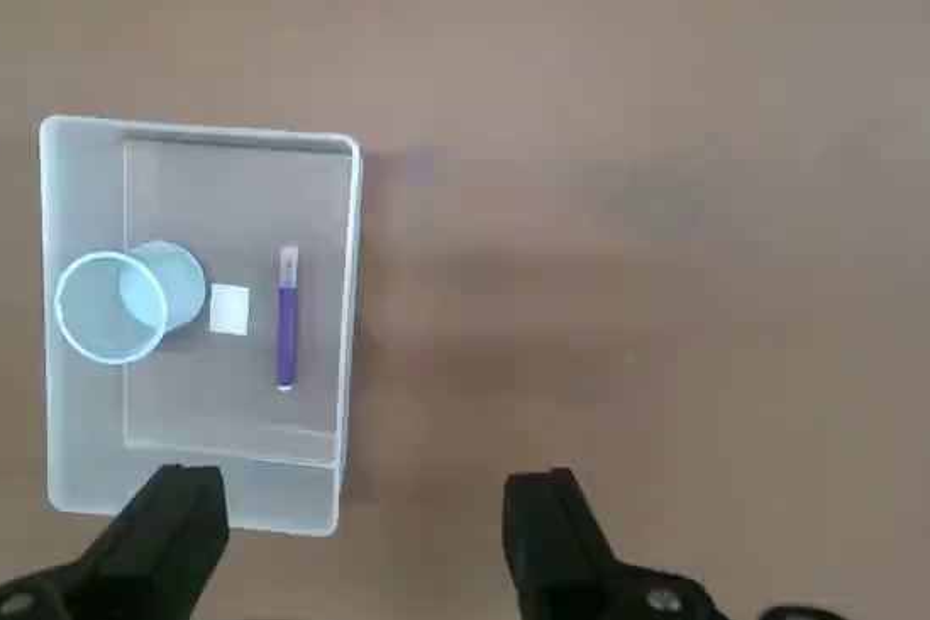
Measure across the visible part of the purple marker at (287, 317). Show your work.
Physical span ≈ 13.3 cm
Endpoints: (286, 390), (289, 246)
Span in pixels = √((289 - 286)² + (390 - 246)²) = 144 px
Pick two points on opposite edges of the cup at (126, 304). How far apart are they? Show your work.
Physical span ≈ 12.1 cm
Endpoints: (57, 318), (205, 289)
Span in pixels = √((205 - 57)² + (318 - 289)²) = 151 px
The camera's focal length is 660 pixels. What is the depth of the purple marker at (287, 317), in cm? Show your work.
Distance = focal length × physical span / span in pixels = 660 × 13.3 / 144 = 61.0 cm
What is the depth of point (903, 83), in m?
0.547
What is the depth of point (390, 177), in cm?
58.0
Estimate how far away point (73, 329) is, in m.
0.518
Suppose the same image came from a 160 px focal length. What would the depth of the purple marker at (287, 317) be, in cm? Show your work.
Distance = focal length × physical span / span in pixels = 160 × 13.3 / 144 = 14.8 cm
